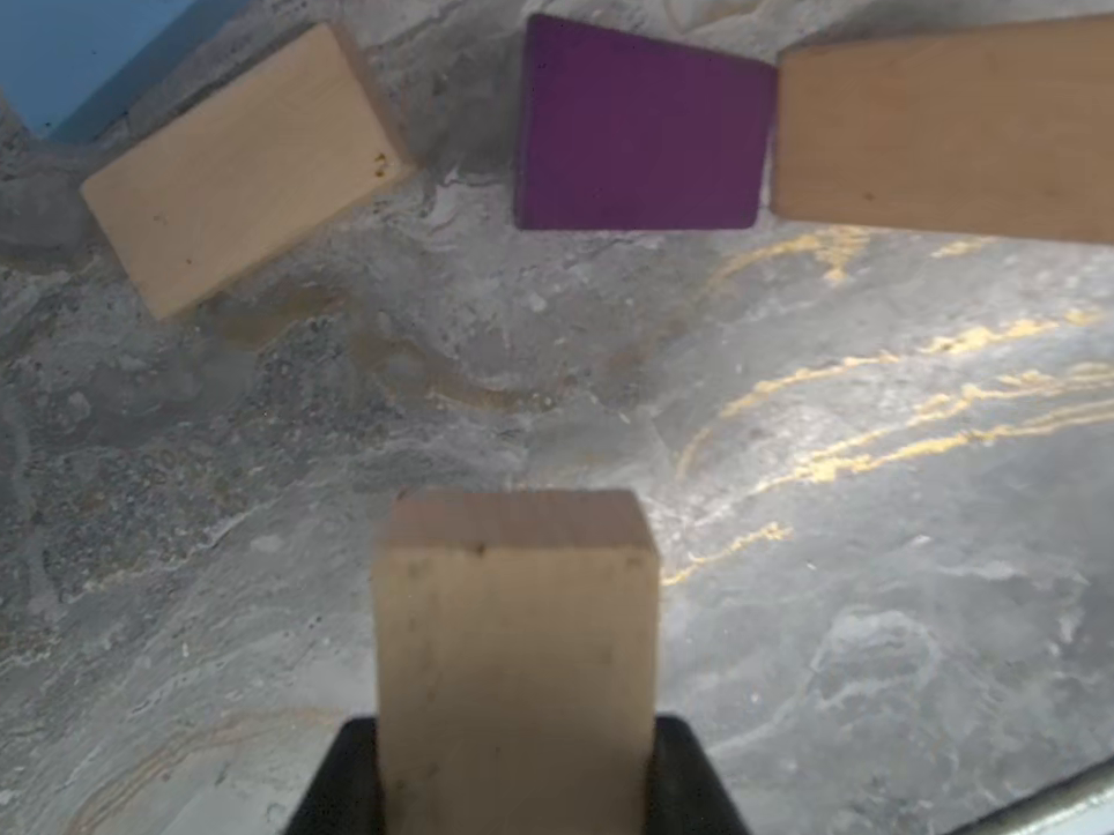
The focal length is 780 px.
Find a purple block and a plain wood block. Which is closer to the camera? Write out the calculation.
Purple block: pixel (648, 116), depth ≈ 12.5 cm
Plain wood block: pixel (518, 582), depth ≈ 7.9 cm
Comparison: 7.9 < 12.5
Answer: plain wood block
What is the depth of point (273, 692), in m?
0.185
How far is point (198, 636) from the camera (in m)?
0.185
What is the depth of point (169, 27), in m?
0.144
